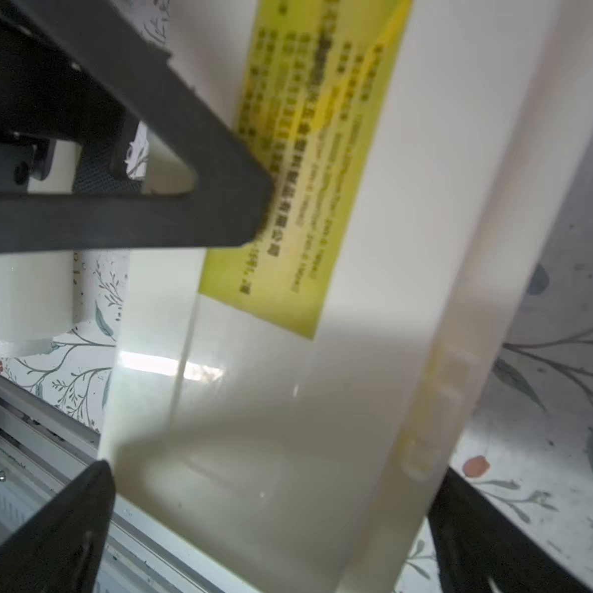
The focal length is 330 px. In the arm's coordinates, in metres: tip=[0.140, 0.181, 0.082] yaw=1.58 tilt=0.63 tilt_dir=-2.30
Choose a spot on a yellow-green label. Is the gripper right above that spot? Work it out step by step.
Yellow-green label: at (321, 44)
Spot straight below the gripper: (271, 484)
Error right in the image ≈ 0.019 m
Error up in the image ≈ 0.098 m
Image right, in the arm's axes = (cos(yaw), sin(yaw)) = (cos(1.58), sin(1.58)) = (-0.009, 1.000)
Image up, in the arm's axes = (-sin(yaw), cos(yaw)) = (-1.000, -0.009)
Move = error right × image right + error up × image up = 0.019 × (-0.009, 1.000) + 0.098 × (-1.000, -0.009) = (-0.098, 0.018) m
New position = tip + move = (0.140, 0.181) + (-0.098, 0.018) = (0.042, 0.199) m
Length of the move = √((-0.098)² + 0.018²) = 0.100 m
Lined up (within 0.02 m)? 0.100 ≥ 0.02, so no
